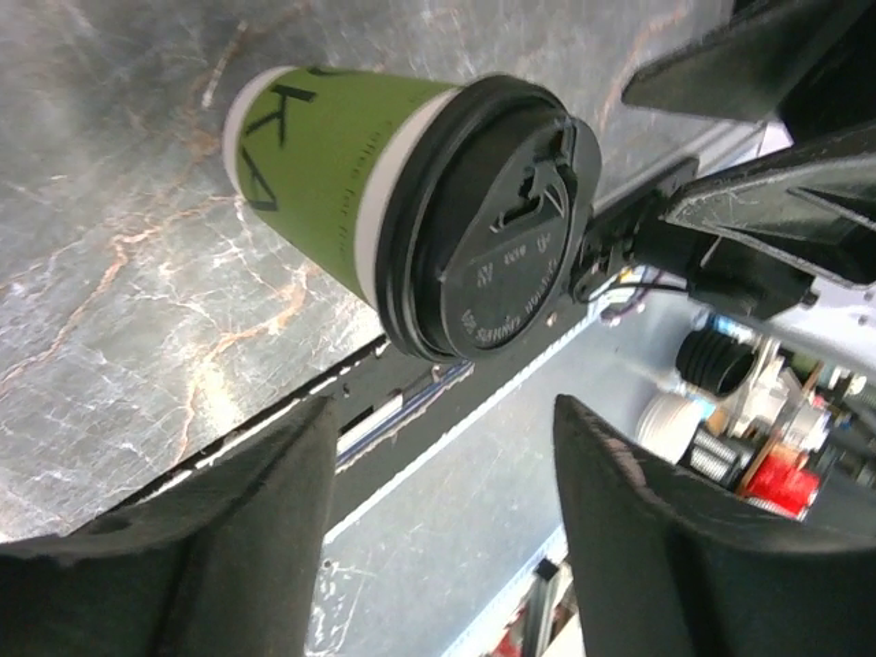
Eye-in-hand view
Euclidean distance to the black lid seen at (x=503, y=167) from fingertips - 0.062 m
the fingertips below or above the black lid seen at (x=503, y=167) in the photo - below
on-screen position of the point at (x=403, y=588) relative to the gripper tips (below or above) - below
